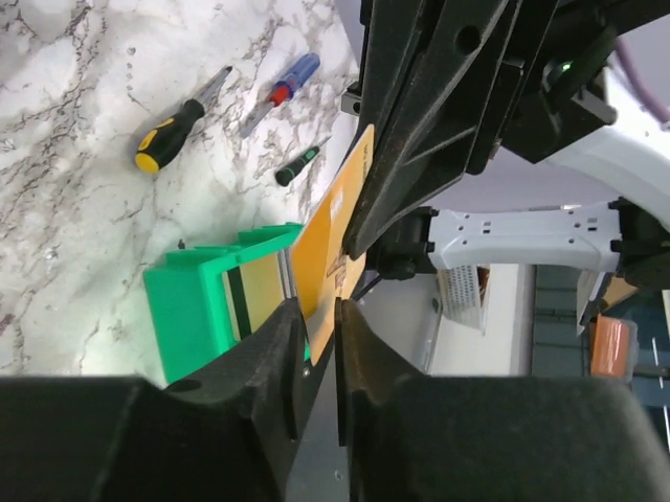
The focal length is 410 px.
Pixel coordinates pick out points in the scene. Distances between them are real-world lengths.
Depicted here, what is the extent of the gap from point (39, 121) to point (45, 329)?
13.3cm

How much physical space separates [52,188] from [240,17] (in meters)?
0.269

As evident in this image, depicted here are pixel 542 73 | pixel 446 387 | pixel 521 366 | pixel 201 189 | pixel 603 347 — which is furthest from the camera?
pixel 521 366

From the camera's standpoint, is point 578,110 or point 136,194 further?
point 136,194

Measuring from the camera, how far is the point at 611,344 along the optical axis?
2173mm

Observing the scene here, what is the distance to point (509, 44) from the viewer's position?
0.167 m

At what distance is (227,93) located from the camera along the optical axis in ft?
1.326

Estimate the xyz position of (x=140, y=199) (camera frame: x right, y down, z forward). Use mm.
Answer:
(-156, -45, 321)

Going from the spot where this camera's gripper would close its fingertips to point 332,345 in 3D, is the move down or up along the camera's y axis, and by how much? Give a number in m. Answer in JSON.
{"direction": "down", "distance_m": 0.109}

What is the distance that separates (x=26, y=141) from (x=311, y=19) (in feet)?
1.341

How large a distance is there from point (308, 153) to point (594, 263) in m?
0.344

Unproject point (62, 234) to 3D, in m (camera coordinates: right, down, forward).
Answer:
(-0.183, -0.014, 0.269)

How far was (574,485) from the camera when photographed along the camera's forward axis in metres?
0.028

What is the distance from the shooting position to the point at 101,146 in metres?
0.292

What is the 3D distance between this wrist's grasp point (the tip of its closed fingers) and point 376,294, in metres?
0.584

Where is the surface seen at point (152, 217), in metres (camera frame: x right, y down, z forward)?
(-0.150, -0.032, 0.330)

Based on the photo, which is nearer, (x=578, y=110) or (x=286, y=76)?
(x=578, y=110)

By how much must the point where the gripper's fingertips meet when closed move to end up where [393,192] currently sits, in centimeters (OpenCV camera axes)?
(2.7, -4.2, 0.1)

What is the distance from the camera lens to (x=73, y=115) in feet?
0.904

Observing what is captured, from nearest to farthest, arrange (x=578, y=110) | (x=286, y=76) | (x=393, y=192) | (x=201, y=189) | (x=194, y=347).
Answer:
(x=393, y=192) < (x=578, y=110) < (x=194, y=347) < (x=201, y=189) < (x=286, y=76)

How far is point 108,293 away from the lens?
0.977 ft

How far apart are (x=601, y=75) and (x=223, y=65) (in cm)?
32.2

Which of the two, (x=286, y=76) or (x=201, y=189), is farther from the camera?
(x=286, y=76)

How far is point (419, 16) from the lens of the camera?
0.450ft

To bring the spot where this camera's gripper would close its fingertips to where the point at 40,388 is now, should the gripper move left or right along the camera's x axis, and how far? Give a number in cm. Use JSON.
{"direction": "left", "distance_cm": 1.7}

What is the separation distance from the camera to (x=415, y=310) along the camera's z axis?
36.13 inches

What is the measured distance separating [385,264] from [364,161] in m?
0.394
